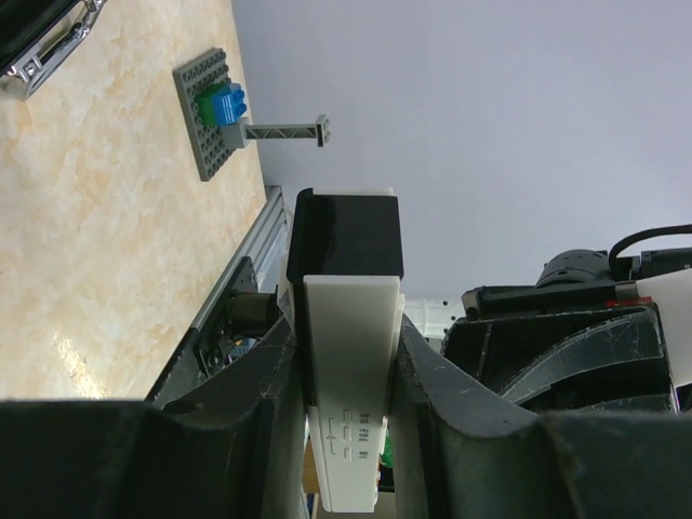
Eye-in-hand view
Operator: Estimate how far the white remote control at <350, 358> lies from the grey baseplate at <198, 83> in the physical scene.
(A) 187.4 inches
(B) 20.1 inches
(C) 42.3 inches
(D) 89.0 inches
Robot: B
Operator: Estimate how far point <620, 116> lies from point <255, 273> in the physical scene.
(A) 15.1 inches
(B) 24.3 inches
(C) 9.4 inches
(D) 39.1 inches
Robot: B
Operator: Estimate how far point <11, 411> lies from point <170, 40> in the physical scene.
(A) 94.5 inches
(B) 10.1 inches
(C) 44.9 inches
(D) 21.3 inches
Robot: D
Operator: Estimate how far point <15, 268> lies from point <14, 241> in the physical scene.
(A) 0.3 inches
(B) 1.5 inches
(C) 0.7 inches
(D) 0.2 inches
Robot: C
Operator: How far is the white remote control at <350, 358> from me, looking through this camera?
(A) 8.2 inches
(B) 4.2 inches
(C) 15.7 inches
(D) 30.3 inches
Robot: B
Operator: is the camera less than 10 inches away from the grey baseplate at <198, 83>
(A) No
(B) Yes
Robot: A
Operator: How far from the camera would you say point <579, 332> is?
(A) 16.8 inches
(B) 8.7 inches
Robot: B
